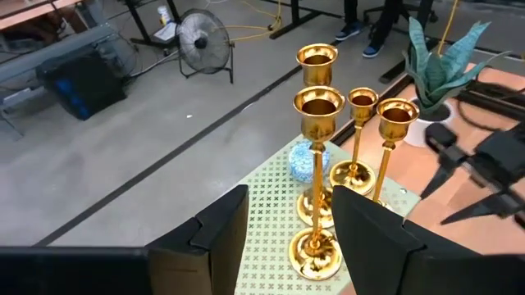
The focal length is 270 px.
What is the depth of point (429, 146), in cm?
43.0
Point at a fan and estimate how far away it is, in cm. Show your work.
Position in the image: (207, 45)
Edges: (179, 44), (233, 47)
Size in pixels = √((233 − 179)² + (47 − 44)²) = 54 px
Actual size ≈ 47.7 cm
Depth = focal length × actual size / size in pixels = 270 × 47.7 / 54 = 238.5 cm
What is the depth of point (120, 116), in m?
2.343
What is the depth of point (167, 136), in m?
2.079
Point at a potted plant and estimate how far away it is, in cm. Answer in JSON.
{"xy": [436, 70], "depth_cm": 50.7}
